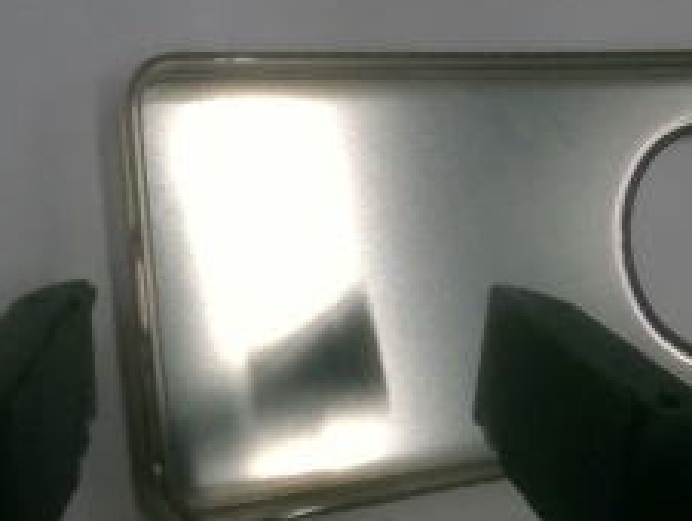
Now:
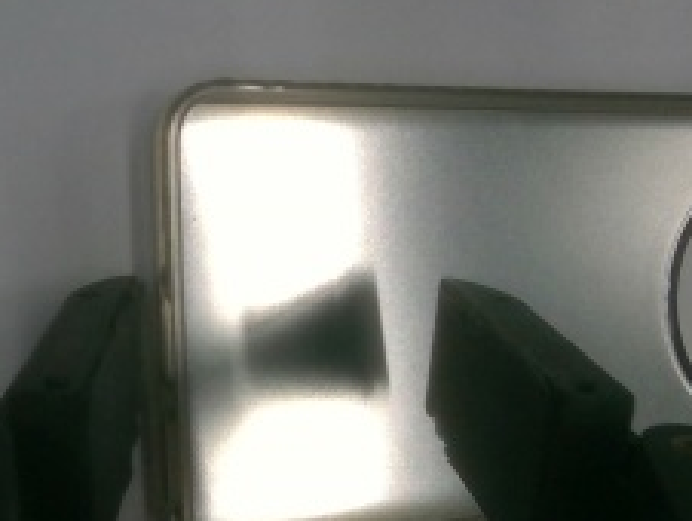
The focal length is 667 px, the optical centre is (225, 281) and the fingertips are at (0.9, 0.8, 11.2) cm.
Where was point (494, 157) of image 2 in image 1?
[444, 125]
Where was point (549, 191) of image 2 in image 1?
[498, 153]
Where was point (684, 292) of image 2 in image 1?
[637, 241]
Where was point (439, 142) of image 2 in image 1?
[388, 113]
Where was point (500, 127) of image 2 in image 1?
[445, 93]
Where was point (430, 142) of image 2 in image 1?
[380, 113]
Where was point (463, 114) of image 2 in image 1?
[408, 83]
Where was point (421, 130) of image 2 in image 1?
[368, 100]
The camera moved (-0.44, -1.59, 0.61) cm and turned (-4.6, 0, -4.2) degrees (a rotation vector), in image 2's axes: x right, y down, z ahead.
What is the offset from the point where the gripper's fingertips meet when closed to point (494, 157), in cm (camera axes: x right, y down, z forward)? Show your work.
Match in image 1: (444, 125)
Lens distortion: small
Without the rotation = (444, 125) rotated by (4.6, 0, 4.2) degrees = (462, 84)
Shift in y = 84 - 157 = -73 px
Pixels from centre = 84 - 281 = -197 px
Depth = (focal length * move down - pixels from centre * move ahead) / shift = (667 * (-1.59) - (-197) * 0.61) / (-73) = (-1060.53 - (-120.17)) / (-73) = -940.36 / (-73) = 12.9 cm
Right of the camera = (x - centre x) * depth / focal length = (494 - 225) * 12.9 / 667 = 5.2 cm
Down from the camera = (y - centre y) * depth / focal length = (157 - 281) * 12.9 / 667 = -2.4 cm
Offset = (right, down, depth) - fingertips = (5.2, -2.4, 12.9) - (0.9, 0.8, 11.2) = (4.3, -3.2, 1.7) cm
Is that point where the fingertips would close? no
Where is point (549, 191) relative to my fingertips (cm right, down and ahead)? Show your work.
Match in image 1: (498, 153)
Lens distortion: small
Without the rotation = (498, 153) rotated by (4.6, 0, 4.2) degrees = (514, 117)
Shift in y = 117 - 191 = -74 px
Pixels from centre = 117 - 281 = -164 px
Depth = (focal length * move down - pixels from centre * move ahead) / shift = (667 * (-1.59) - (-164) * 0.61) / (-74) = (-1060.53 - (-100.04)) / (-74) = -960.49 / (-74) = 13.0 cm
Right of the camera = (x - centre x) * depth / focal length = (549 - 225) * 13.0 / 667 = 6.3 cm
Down from the camera = (y - centre y) * depth / focal length = (191 - 281) * 13.0 / 667 = -1.8 cm
Offset = (right, down, depth) - fingertips = (6.3, -1.8, 13.0) - (0.9, 0.8, 11.2) = (5.4, -2.6, 1.8) cm
Is that point where the fingertips would close? no
